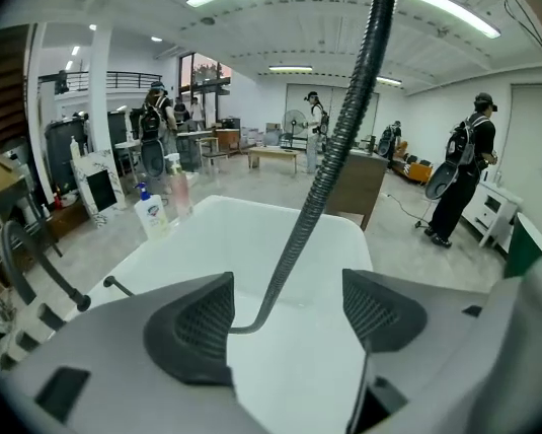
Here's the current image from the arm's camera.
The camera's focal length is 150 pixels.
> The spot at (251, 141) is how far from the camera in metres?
5.31
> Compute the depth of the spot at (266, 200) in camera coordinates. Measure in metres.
2.03
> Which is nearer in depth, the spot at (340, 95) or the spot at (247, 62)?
spot at (247, 62)
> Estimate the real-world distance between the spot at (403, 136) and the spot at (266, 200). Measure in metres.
5.63
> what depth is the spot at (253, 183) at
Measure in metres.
2.55
